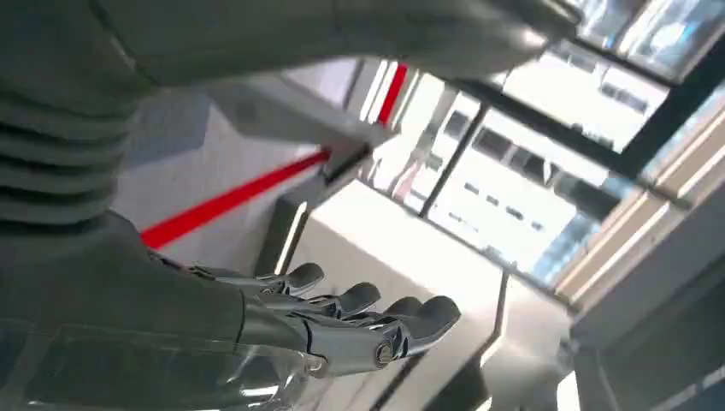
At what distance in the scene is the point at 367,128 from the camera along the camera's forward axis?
131.1 cm

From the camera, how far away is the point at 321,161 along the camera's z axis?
49.00 inches
